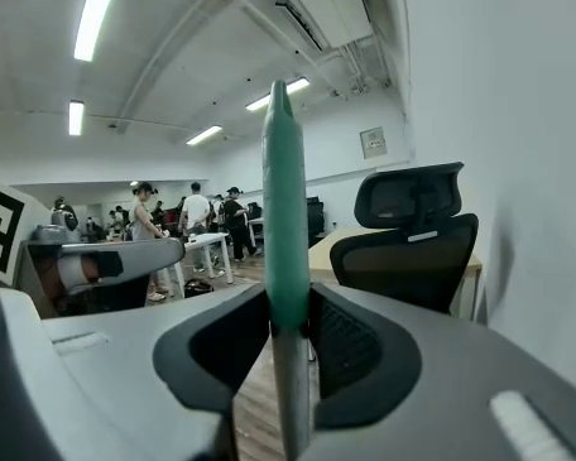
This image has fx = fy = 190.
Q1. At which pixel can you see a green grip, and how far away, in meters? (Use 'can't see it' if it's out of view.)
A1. (286, 202), 0.10 m

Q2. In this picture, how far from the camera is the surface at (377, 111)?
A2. 2.99 m.

